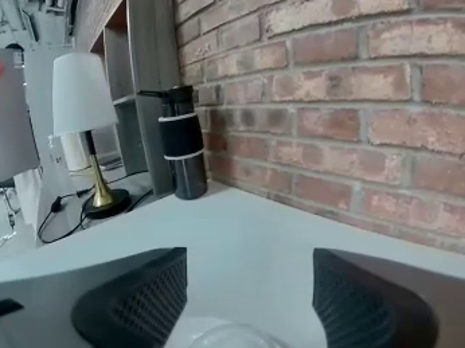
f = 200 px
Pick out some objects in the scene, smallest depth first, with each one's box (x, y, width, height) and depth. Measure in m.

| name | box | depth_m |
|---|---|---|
| table lamp | [52, 52, 78, 167] | 0.359 |
| black bottle | [138, 86, 70, 114] | 0.406 |

